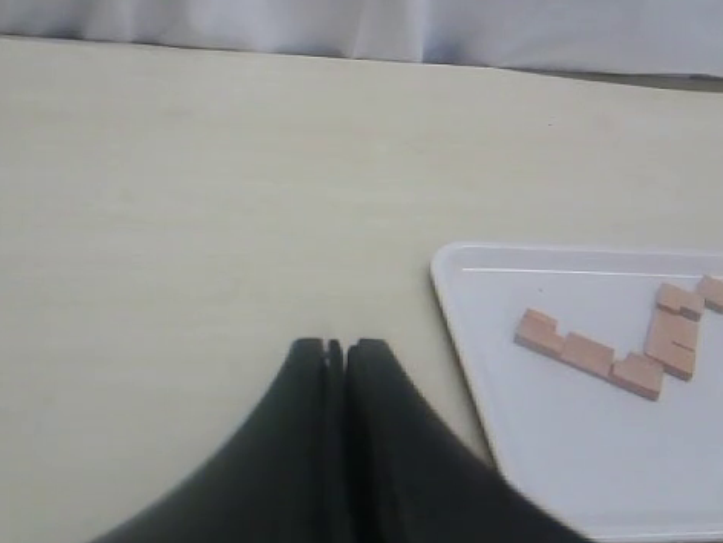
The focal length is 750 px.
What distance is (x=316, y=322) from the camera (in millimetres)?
395

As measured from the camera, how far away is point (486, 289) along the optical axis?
1.433 feet

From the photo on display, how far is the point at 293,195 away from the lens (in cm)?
48.8

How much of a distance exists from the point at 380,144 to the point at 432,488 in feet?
1.630

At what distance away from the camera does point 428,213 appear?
0.493 metres

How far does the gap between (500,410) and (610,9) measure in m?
0.462

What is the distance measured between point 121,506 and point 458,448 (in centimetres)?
24.7

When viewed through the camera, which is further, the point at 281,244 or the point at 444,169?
the point at 444,169

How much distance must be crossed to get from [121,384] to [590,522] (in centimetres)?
21.1

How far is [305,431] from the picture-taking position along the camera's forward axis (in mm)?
87

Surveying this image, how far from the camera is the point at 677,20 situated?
27.18 inches

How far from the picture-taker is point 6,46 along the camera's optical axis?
60.3 centimetres

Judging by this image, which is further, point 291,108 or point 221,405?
point 291,108

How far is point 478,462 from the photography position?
0.270ft

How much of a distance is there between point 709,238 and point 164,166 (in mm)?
370

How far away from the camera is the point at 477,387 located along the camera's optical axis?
36.9cm

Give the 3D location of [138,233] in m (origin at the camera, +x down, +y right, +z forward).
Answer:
(-0.022, -0.128, 0.433)

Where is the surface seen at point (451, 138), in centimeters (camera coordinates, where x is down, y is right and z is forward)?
(-10.3, 7.0, 58.3)

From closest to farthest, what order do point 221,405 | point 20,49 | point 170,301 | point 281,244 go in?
point 221,405 < point 170,301 < point 281,244 < point 20,49

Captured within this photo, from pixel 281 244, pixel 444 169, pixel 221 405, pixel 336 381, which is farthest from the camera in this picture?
pixel 444 169

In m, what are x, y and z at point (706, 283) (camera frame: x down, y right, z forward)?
(0.007, 0.212, 0.470)

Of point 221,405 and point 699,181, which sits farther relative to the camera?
point 699,181

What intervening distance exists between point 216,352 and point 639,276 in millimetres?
264
